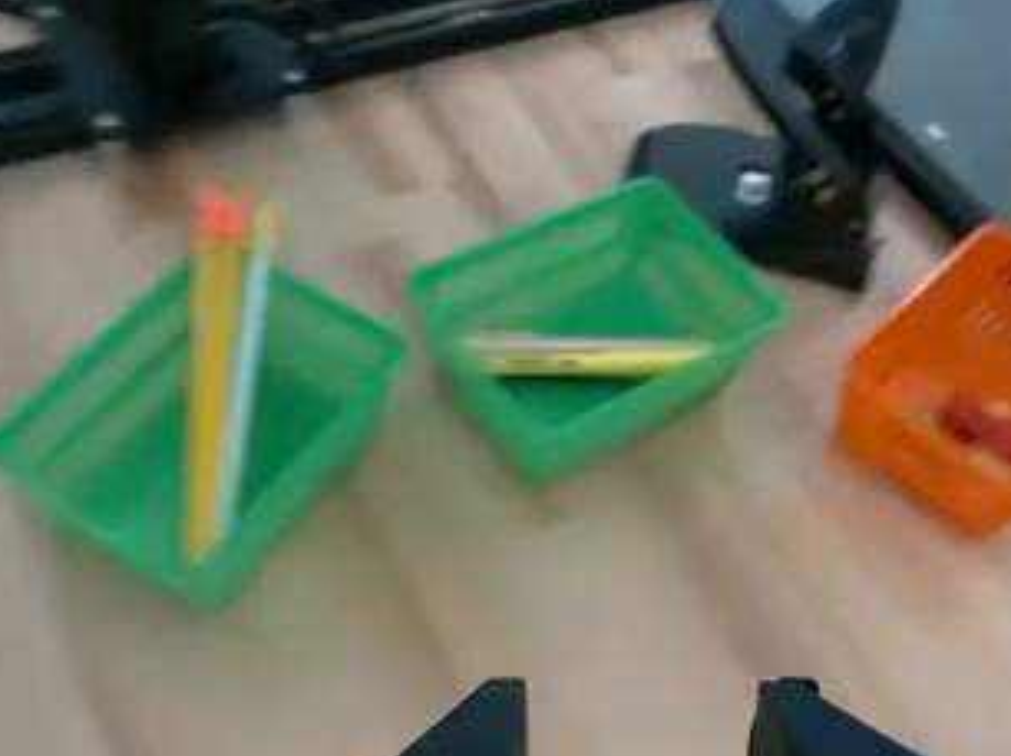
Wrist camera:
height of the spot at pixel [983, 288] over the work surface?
Around 25 mm.
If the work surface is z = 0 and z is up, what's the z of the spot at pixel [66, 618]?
Around 0 mm.
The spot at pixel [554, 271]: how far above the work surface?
Around 27 mm.
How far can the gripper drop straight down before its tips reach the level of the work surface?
Around 317 mm.
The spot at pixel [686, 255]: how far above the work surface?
Around 41 mm.
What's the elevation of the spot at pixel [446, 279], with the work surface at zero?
Around 49 mm.
